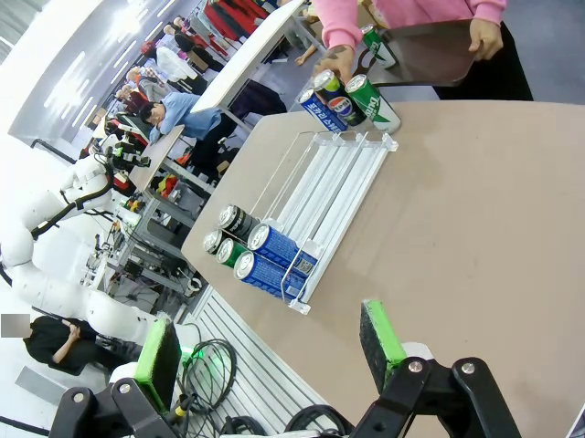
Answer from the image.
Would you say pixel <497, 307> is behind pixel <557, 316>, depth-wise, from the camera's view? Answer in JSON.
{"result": true}

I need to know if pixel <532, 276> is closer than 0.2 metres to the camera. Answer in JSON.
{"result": false}

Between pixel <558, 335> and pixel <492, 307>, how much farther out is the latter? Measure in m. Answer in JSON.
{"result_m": 0.08}

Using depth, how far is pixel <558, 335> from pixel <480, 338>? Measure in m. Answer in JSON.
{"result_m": 0.11}

